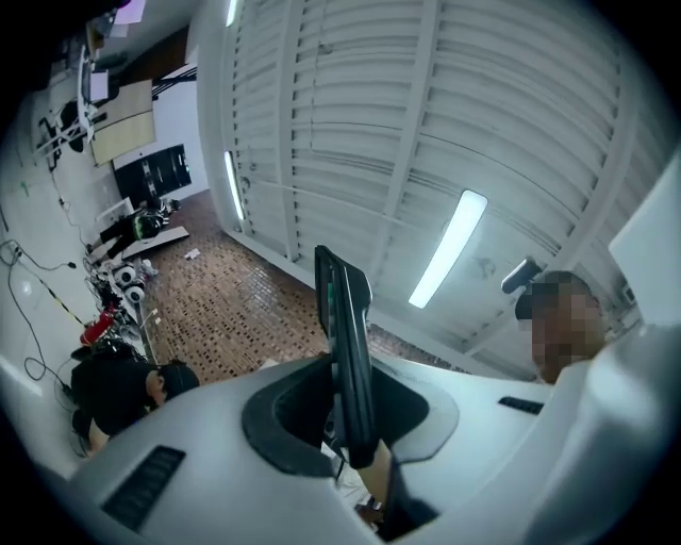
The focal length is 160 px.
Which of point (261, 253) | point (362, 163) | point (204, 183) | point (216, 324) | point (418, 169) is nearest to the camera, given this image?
point (418, 169)

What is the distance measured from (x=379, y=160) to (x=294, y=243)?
6.197 ft

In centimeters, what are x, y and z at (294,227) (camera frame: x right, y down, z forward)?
(-79.2, -78.1, 252.2)

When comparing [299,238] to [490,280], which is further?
[299,238]

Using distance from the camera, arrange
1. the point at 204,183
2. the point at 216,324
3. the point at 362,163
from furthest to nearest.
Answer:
the point at 204,183 → the point at 216,324 → the point at 362,163

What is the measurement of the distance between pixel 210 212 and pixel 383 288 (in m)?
5.481

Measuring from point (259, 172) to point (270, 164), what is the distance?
1.268 ft

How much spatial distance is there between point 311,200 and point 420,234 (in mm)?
1487

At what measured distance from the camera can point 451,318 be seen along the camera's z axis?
1.900m

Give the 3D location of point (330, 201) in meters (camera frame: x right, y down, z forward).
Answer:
(-0.156, -0.937, 1.952)

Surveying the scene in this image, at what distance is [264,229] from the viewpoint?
311.0 centimetres

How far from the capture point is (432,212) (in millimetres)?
1389

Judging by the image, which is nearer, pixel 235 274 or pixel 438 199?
pixel 438 199

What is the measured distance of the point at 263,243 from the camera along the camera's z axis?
3.391 meters

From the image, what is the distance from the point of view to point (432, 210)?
1378 millimetres

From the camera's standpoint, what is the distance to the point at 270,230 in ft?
9.841

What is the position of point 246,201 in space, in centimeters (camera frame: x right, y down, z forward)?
(-201.2, -153.4, 291.3)

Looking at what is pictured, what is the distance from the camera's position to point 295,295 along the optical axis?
2302 millimetres

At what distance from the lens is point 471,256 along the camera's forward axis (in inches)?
54.30

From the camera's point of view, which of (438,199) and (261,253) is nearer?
(438,199)

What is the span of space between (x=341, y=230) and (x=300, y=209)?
738 millimetres

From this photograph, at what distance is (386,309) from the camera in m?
2.295

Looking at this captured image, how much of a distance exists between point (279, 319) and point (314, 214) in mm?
1530
